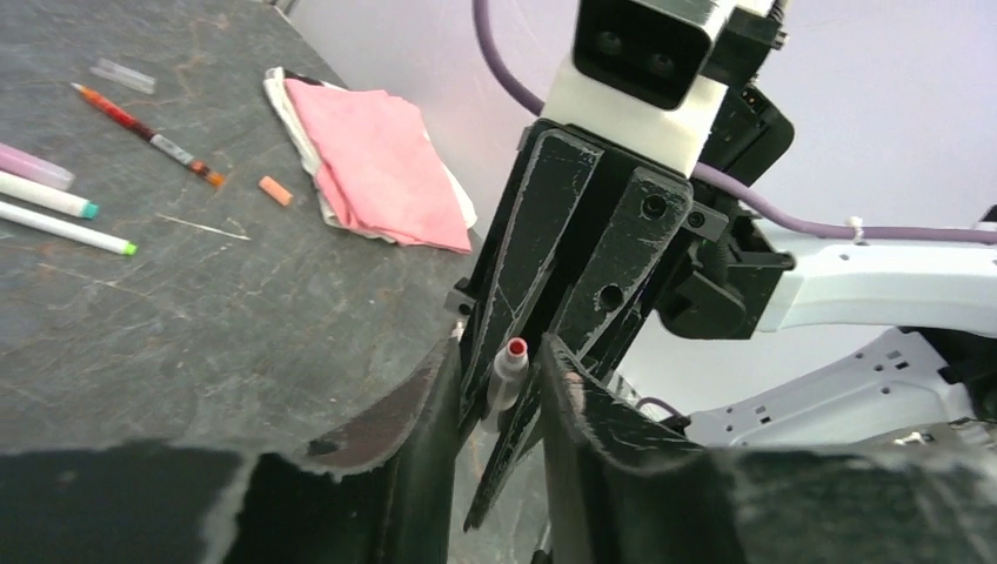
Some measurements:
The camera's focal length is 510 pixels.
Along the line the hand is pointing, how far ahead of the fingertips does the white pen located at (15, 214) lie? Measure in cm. 14.6 centimetres
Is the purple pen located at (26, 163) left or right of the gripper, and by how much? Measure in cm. 29.6 centimetres left
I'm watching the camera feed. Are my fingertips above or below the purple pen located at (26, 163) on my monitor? below
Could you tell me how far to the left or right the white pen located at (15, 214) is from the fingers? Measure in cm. 29.2 centimetres left
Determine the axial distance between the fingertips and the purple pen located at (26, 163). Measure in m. 0.178 metres
